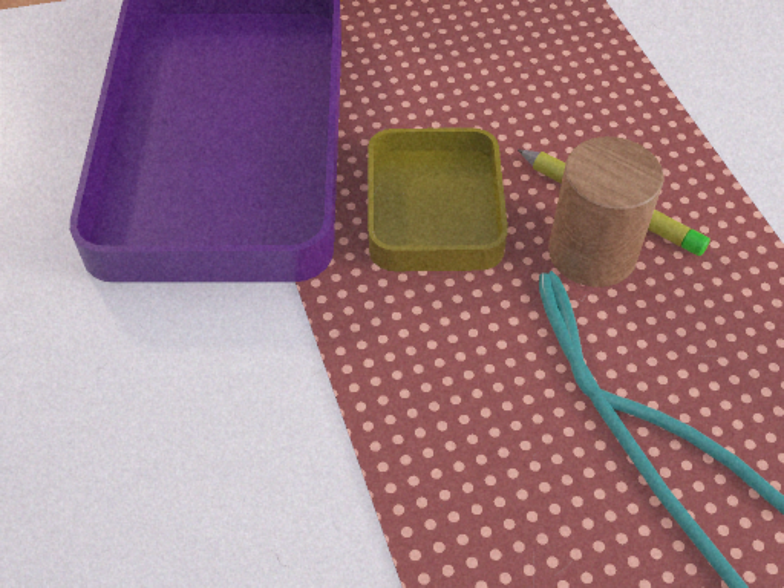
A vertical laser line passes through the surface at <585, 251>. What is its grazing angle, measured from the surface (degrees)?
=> 0
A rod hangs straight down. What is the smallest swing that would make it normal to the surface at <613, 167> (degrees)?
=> 0
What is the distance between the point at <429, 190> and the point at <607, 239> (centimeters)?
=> 10.6
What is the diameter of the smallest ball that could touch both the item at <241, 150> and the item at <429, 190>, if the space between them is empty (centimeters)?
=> 1.7
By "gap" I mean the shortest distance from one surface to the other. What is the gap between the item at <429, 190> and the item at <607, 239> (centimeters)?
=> 2.2
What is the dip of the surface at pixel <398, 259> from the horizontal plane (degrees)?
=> 90
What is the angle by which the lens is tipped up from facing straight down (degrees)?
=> 36
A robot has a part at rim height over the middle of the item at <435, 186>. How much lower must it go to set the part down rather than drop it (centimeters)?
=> 1.4
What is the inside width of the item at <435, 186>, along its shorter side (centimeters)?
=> 6.3
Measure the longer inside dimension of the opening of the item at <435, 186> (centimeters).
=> 7.7
